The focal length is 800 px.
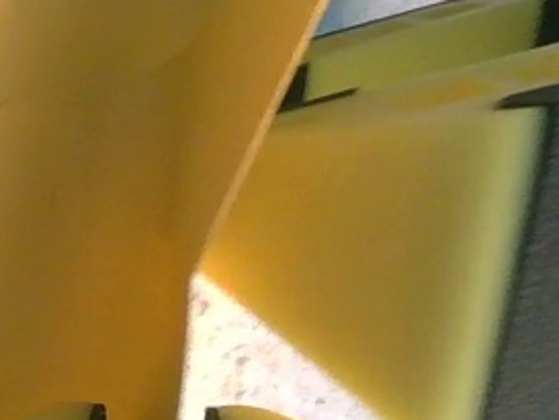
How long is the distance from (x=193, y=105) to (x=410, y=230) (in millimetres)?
31

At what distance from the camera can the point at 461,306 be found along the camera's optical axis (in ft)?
0.252

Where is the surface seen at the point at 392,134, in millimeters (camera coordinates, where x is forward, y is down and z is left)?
(78, -7, -10)

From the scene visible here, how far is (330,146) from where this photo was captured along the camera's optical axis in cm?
8.1

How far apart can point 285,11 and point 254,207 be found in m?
0.024

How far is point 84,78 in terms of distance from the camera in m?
0.086

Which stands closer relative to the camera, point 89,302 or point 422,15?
point 89,302

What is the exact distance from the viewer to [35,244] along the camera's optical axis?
0.277 feet

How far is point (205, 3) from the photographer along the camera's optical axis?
95 millimetres

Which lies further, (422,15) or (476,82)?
(422,15)

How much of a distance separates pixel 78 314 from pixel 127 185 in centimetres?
1.6

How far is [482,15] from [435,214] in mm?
63

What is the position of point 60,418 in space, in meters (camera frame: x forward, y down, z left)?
(0.081, 0.022, 0.023)

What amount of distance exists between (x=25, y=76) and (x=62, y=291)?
25 mm

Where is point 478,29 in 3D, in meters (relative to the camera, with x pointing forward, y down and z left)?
(0.129, -0.028, -0.031)

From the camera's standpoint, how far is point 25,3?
0.251 feet

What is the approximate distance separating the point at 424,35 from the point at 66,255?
6.9cm

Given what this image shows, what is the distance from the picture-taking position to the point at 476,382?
0.079 metres

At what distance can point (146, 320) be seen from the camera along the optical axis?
9.5 centimetres

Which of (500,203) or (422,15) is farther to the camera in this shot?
(422,15)

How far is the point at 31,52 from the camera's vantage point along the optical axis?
0.079m
